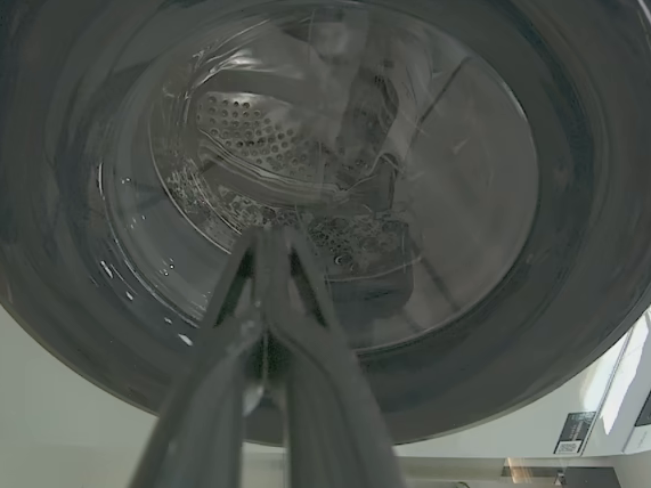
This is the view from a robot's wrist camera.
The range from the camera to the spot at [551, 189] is 14.5 in.
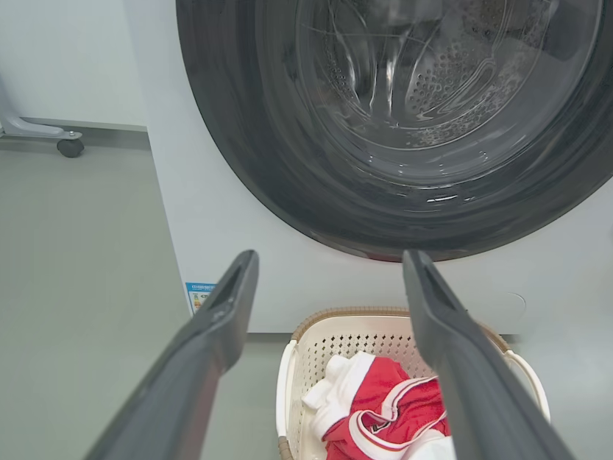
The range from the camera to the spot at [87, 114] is 46.6 in.
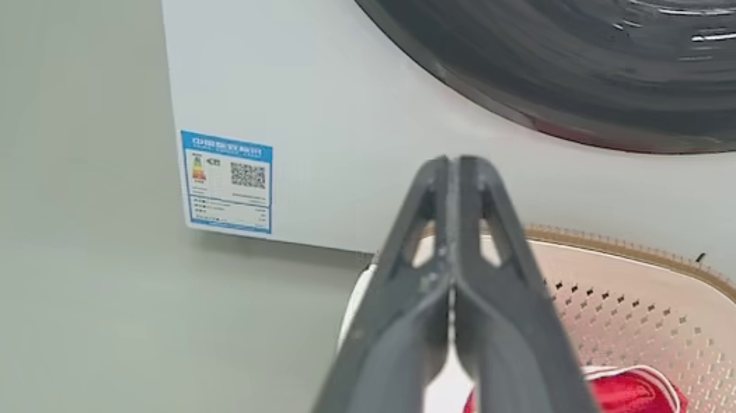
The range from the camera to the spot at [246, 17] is 18.1 in.
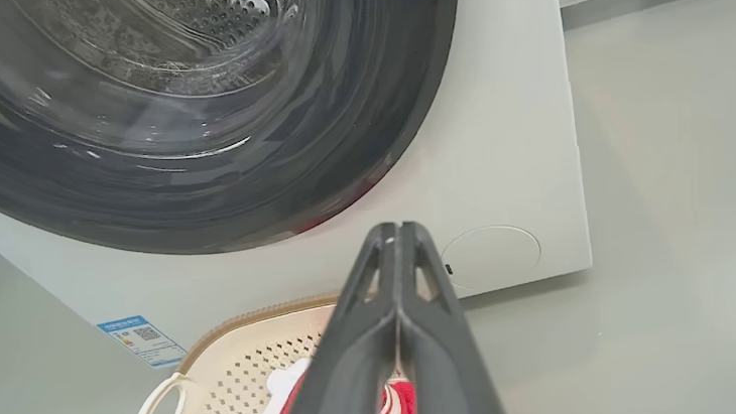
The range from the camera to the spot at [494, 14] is 14.7 in.
